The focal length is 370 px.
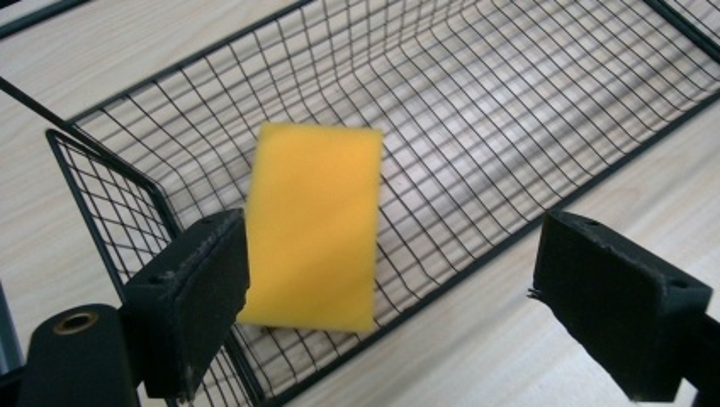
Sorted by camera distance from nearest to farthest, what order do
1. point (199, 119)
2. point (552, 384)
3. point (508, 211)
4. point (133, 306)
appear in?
point (133, 306)
point (552, 384)
point (508, 211)
point (199, 119)

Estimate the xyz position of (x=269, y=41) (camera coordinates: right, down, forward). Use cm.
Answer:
(-6.5, -11.6, 26.2)

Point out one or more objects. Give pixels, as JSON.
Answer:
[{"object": "wire basket", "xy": [544, 109]}]

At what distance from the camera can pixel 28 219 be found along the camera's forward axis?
0.739ft

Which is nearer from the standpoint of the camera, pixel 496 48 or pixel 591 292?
pixel 591 292

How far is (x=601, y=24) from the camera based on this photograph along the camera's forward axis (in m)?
0.259

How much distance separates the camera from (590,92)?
0.242m

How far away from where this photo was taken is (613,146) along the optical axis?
23.0 cm

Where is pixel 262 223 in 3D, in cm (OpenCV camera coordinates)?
(-4.9, 1.0, 18.3)

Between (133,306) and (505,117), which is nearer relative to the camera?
(133,306)

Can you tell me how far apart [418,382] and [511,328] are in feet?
0.192

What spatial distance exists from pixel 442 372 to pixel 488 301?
0.046 m

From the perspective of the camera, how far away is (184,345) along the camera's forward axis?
2.49 inches

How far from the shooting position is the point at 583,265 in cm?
7.9

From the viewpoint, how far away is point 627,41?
0.255m

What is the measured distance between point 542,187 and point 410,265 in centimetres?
9.4

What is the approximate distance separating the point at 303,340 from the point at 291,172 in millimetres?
91

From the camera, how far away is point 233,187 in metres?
0.227
